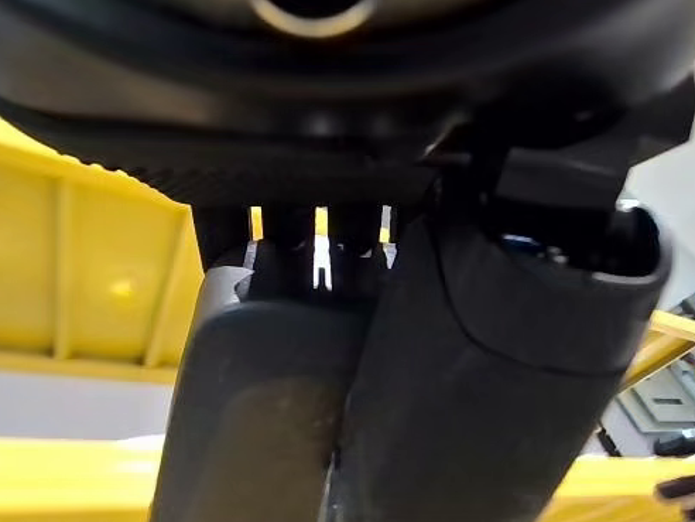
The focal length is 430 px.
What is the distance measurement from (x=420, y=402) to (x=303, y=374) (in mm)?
24

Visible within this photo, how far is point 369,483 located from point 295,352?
26 millimetres

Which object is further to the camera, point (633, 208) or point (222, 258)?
point (222, 258)

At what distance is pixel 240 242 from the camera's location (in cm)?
10.2

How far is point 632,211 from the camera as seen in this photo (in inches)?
2.60

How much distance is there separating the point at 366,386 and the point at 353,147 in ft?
0.13

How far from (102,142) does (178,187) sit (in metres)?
0.02

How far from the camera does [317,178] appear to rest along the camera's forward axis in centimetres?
6.8

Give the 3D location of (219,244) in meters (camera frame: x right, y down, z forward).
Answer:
(-0.030, -0.004, 0.101)

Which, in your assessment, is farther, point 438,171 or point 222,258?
point 222,258

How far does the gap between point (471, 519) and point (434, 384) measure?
1.03 inches

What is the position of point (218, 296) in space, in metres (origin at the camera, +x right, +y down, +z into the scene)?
(-0.026, 0.007, 0.085)

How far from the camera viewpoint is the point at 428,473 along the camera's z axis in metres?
0.07

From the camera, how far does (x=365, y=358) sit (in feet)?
0.25

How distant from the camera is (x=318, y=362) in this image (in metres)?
0.08

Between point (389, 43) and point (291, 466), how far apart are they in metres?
0.08

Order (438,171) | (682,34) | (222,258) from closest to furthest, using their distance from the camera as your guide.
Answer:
(682,34), (438,171), (222,258)

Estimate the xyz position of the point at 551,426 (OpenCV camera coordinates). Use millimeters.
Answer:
(29, 24, 62)

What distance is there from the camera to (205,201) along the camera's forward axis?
0.262 ft

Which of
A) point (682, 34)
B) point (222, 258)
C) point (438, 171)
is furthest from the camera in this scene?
point (222, 258)

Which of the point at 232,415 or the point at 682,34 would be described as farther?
the point at 232,415

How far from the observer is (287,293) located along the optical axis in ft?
0.28

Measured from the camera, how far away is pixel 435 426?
65 millimetres
